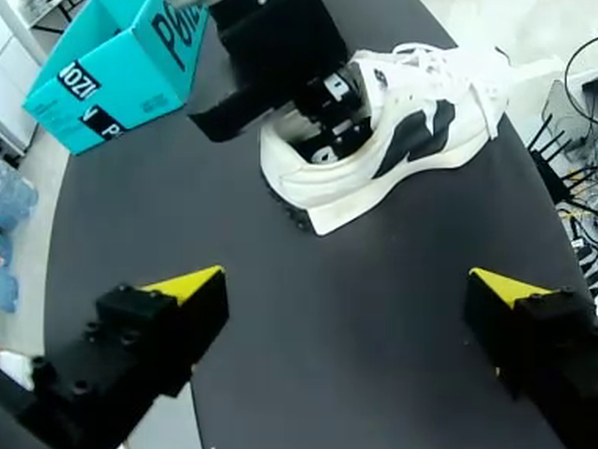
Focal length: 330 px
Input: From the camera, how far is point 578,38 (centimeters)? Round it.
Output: approx. 107 centimeters
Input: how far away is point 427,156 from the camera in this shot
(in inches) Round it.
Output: approx. 11 inches
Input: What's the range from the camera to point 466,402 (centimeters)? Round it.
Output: approx. 23 centimeters
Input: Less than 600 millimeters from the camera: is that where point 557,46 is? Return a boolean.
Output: false
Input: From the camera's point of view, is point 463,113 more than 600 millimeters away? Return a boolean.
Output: false
